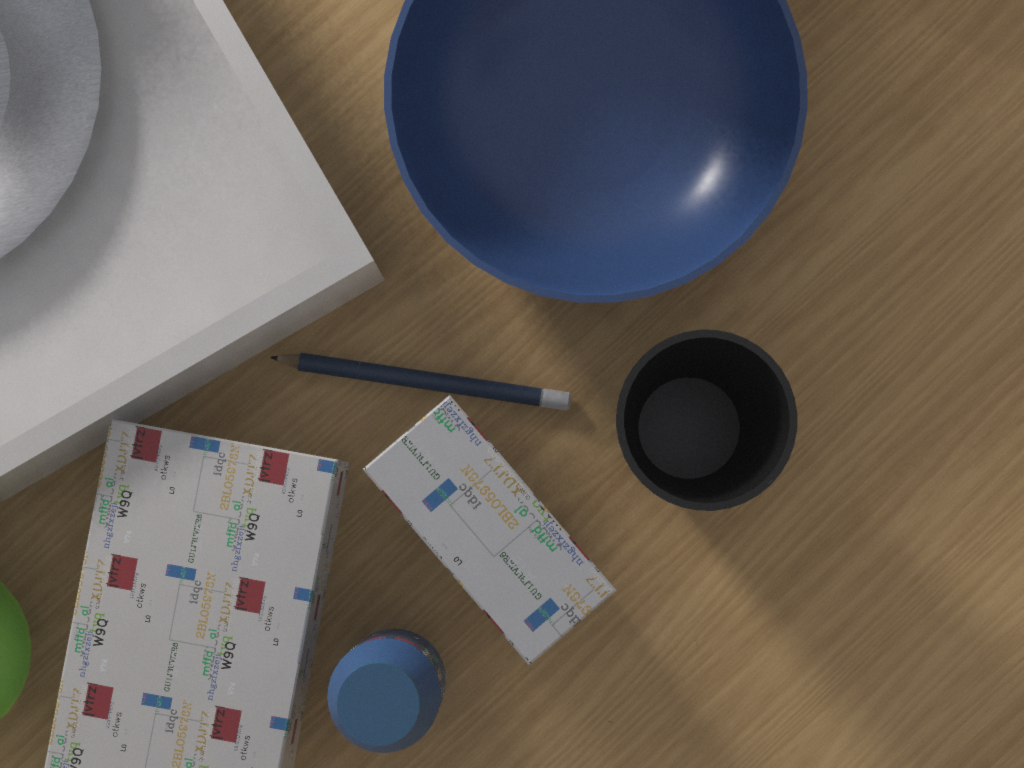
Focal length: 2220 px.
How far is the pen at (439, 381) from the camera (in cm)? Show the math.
Actual size: about 12.6 cm
Edges: (270, 357), (570, 401)
Size in pixels = sqrt((570 - 270)^2 + (401 - 357)^2) = 303 px
Distance from the camera = focal length * actual size / size in pixels = 2220 * 12.6 / 303 = 92.3 cm
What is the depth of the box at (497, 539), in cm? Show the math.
Actual size: about 8.7 cm
Edges: (406, 432), (572, 627)
Size in pixels = sqrt((572 - 406)^2 + (627 - 432)^2) = 256 px
Distance from the camera = focal length * actual size / size in pixels = 2220 * 8.7 / 256 = 75.4 cm
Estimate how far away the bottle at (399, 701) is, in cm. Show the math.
Actual size: about 4.2 cm
Edges: (349, 651), (427, 730)
Size in pixels = sqrt((427 - 349)^2 + (730 - 651)^2) = 111 px
Distance from the camera = focal length * actual size / size in pixels = 2220 * 4.2 / 111 = 84.0 cm
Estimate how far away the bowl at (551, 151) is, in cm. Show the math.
Actual size: about 16.2 cm
Edges: (392, 151), (798, 151)
Size in pixels = 798 - 392 = 406 px
Distance from the camera = focal length * actual size / size in pixels = 2220 * 16.2 / 406 = 88.6 cm
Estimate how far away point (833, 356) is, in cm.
93.0
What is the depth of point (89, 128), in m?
0.916
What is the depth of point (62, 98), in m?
0.920
